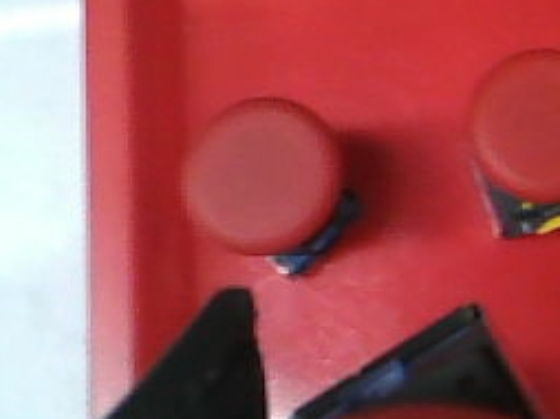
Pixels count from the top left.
| grip width for the red button @ 267,164 | 0.04 meters |
